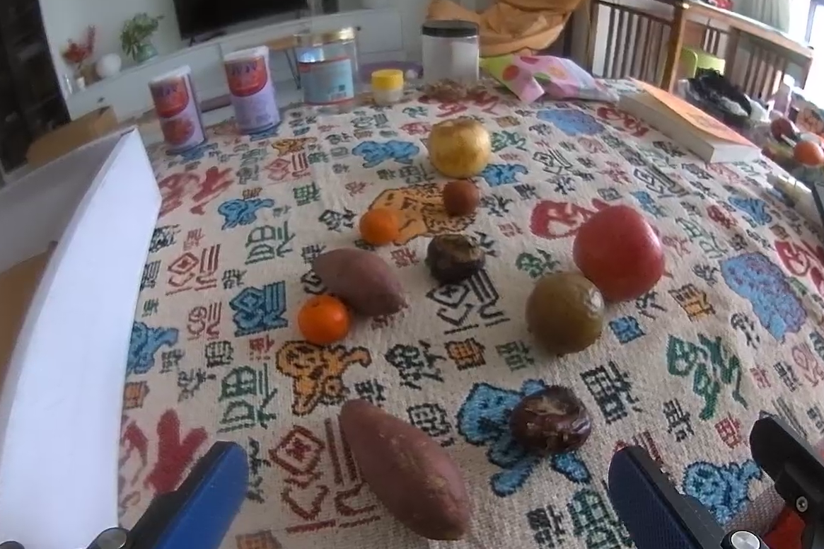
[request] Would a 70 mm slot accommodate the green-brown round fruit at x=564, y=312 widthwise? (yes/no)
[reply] yes
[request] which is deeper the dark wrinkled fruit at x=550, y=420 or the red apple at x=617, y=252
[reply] Looks like the red apple.
